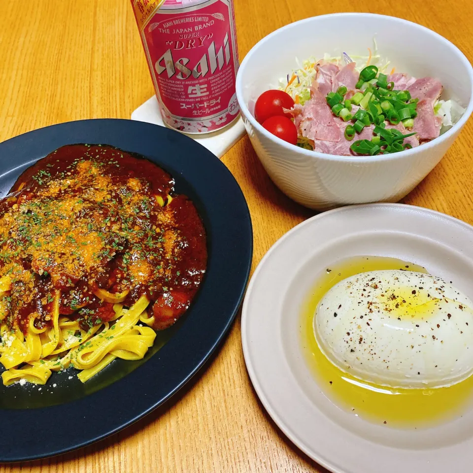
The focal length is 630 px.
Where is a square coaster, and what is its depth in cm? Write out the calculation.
Position in the image: (205, 140)
Edges: (134, 110), (236, 142)
Size in pixels = sqrt((236 - 134)^2 + (142 - 110)^2) = 107 px
Actual size: about 8.5 cm
Depth = focal length * actual size / size in pixels = 630 * 8.5 / 107 = 50.0 cm
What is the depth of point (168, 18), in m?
0.415
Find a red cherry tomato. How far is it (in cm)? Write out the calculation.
Position in the image: (272, 105)
Edges: (254, 112), (291, 97)
Size in pixels = sqrt((291 - 254)^2 + (112 - 97)^2) = 40 px
Actual size: about 2.9 cm
Depth = focal length * actual size / size in pixels = 630 * 2.9 / 40 = 45.7 cm
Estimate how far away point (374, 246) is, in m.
0.427
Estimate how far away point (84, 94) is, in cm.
56.0
